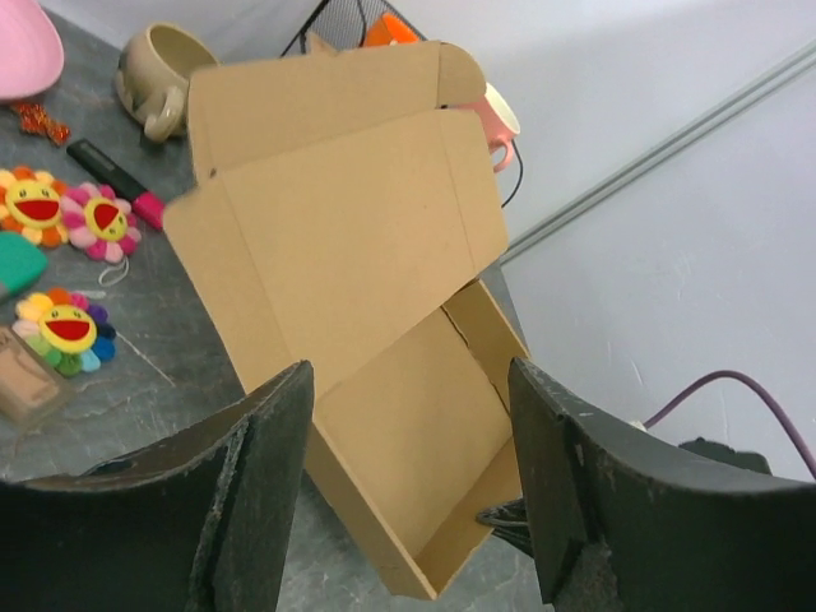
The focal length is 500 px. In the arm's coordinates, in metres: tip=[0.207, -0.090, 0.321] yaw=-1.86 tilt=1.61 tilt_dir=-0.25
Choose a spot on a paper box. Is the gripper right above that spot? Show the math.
Paper box: pixel (341, 213)
Where the gripper would land: (58, 578)
Error right in the picture ≈ 0.041 m
Error up in the picture ≈ 0.232 m
Picture right, in the arm's axes = (cos(yaw), sin(yaw)) = (cos(-1.86), sin(-1.86)) = (-0.285, -0.958)
Picture up, in the arm's axes = (-sin(yaw), cos(yaw)) = (0.958, -0.285)
Move = error right * picture right + error up * picture up = 0.041 * (-0.285, -0.958) + 0.232 * (0.958, -0.285) = (0.211, -0.105) m
New position = tip + move = (0.207, -0.090) + (0.211, -0.105) = (0.418, -0.195) m
Distance to move = sqrt(0.211^2 + (-0.105)^2) = 0.236 m
Lined up (within 0.02 m)? 0.236 >= 0.02, so no
